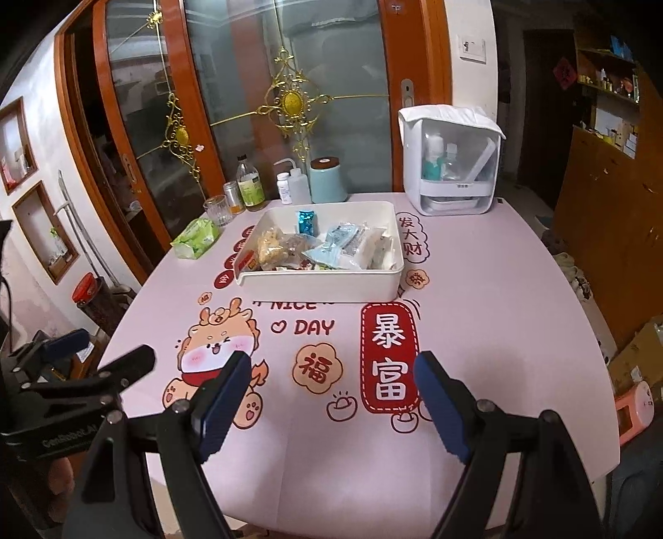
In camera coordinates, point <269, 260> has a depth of 502 millimetres.
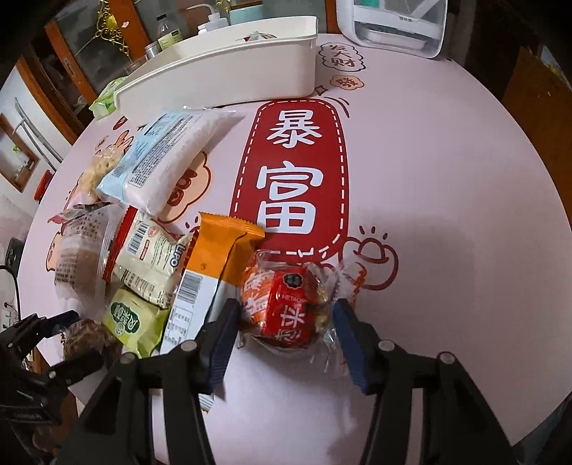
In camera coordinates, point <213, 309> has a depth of 116 millimetres.
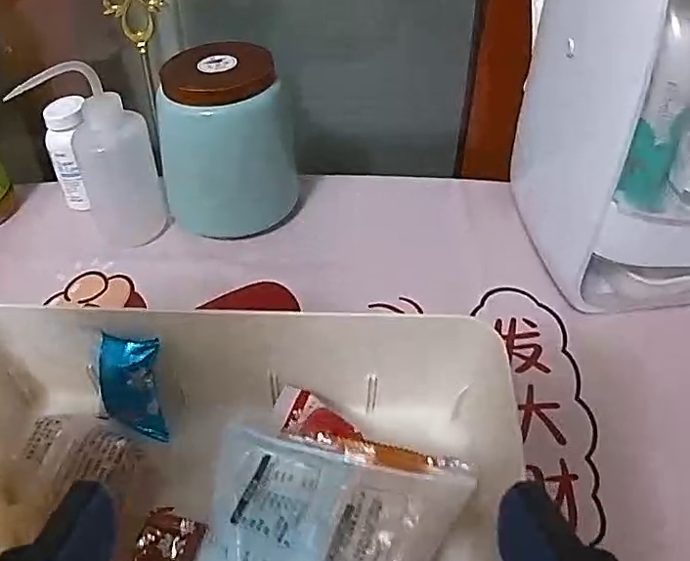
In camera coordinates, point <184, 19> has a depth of 463 millimetres.
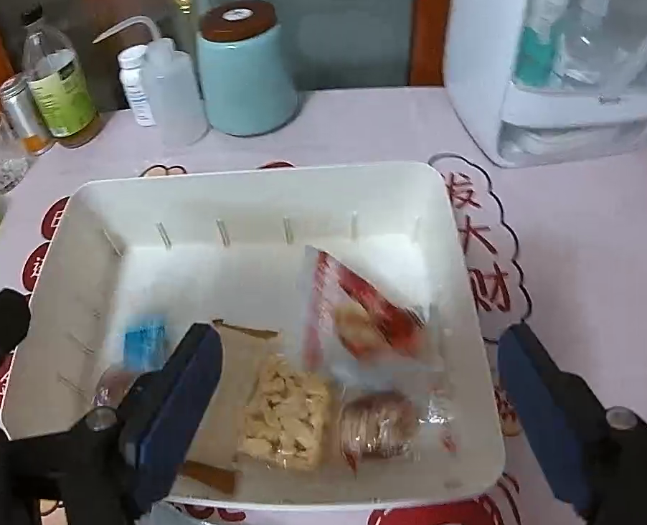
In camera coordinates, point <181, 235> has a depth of 385 millimetres.
